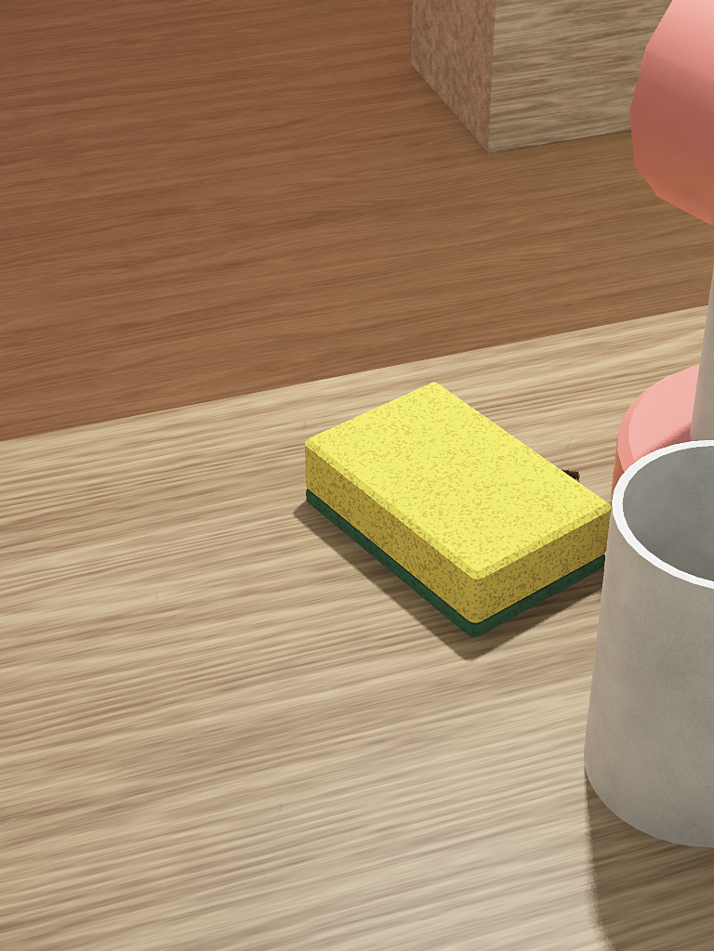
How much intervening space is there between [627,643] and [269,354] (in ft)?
5.594

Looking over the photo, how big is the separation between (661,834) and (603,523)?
0.433 feet

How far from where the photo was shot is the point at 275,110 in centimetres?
275.5

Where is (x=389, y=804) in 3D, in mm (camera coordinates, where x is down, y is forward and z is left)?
(107, 564, -10)

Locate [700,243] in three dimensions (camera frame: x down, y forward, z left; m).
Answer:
(-0.324, 2.420, -0.480)

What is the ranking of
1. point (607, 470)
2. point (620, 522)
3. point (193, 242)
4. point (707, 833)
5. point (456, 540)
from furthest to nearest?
point (193, 242) > point (607, 470) > point (456, 540) > point (707, 833) > point (620, 522)

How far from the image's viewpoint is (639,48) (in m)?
2.608

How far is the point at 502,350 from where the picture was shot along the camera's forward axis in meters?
0.776

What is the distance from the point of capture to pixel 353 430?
676mm

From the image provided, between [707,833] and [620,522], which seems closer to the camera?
[620,522]

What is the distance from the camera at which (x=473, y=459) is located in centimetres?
66.1

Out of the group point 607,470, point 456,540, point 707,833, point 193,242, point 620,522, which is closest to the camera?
point 620,522

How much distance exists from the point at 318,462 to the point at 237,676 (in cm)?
9.9

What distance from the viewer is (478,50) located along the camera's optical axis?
8.478 feet

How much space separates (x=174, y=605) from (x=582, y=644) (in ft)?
0.493

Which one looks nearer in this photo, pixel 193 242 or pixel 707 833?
pixel 707 833

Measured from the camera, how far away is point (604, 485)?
0.698 metres

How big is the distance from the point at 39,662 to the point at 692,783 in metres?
0.234

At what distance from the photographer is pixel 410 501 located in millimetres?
641

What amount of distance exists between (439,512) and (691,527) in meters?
0.109

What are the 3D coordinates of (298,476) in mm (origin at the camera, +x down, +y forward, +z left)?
(1, 703, 24)

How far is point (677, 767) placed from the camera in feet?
1.744
